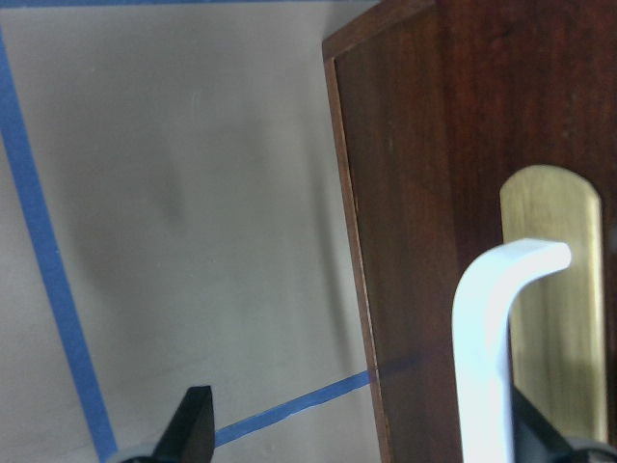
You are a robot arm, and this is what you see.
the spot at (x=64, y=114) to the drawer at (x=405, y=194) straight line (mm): 166
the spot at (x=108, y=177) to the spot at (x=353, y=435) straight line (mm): 221
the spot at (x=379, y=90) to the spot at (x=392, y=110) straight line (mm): 14
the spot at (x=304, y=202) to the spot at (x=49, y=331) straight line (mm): 148
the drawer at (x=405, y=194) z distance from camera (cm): 21.8
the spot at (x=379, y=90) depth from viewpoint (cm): 21.9
